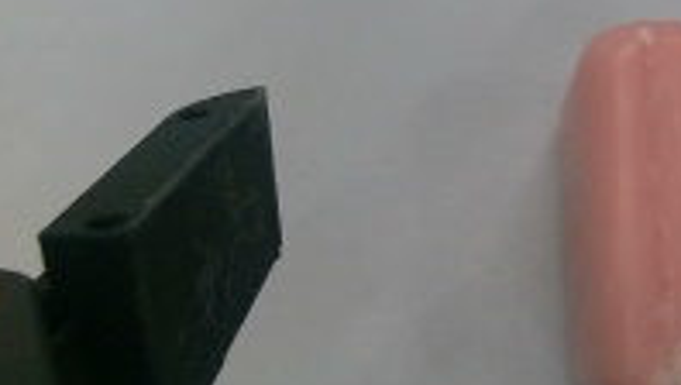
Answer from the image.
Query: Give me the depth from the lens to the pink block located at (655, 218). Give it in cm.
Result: approx. 13.0 centimetres
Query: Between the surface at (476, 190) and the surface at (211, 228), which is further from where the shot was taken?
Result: the surface at (476, 190)
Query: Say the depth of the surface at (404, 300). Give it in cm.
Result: approx. 18.9 centimetres
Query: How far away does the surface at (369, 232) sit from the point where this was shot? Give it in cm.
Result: approx. 19.5 centimetres
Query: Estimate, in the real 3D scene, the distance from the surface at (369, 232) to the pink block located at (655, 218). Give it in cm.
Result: approx. 8.2 centimetres
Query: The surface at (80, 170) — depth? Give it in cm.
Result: approx. 21.5 centimetres
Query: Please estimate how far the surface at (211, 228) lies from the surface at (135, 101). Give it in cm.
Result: approx. 13.4 centimetres
